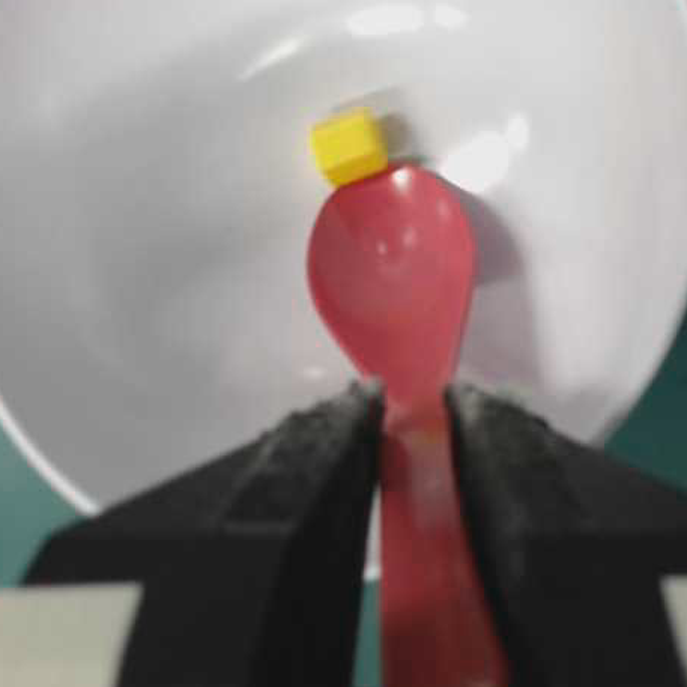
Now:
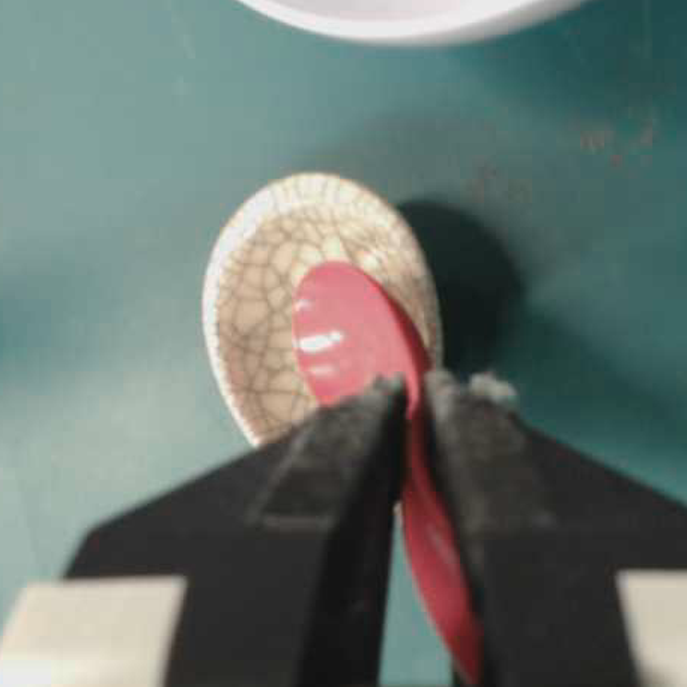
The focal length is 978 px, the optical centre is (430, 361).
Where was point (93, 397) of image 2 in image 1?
out of view
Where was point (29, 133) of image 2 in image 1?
out of view
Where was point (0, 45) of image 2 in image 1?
out of view
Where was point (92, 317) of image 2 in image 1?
out of view
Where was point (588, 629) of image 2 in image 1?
on the gripper
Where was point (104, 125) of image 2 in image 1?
out of view
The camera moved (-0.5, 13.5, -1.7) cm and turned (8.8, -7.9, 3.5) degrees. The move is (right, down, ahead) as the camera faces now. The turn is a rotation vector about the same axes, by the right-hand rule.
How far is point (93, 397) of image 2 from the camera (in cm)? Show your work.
Same point in image 1: out of view, so can't triangulate
Depth by eye ≈ 29.6 cm
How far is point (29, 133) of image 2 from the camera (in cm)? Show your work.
Same point in image 1: out of view, so can't triangulate
Depth by eye ≈ 31.5 cm
